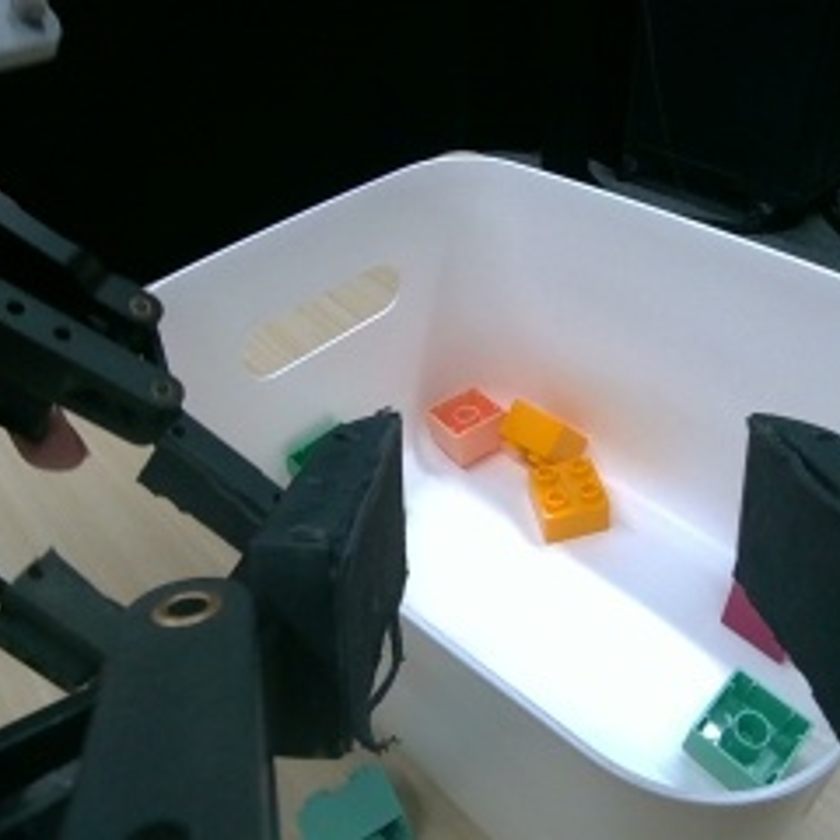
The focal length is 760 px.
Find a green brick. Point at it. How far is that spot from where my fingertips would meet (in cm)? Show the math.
Where the fingertips would meet: pixel (570, 462), depth ≈ 11.2 cm
Green brick: pixel (747, 729), depth ≈ 27.2 cm
Ahead = object depth - fingertip depth = 27.2 - 11.2 = 16.0 cm
Right of the fingertips ≈ 7.6 cm
Down from the fingertips ≈ 10.6 cm
Distance = sqrt(ahead^2 + right^2 + down^2) = sqrt(16.0^2 + 7.6^2 + 10.6^2) = 20.6 cm
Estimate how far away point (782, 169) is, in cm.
169.1
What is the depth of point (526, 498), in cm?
37.8
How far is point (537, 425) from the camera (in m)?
0.37
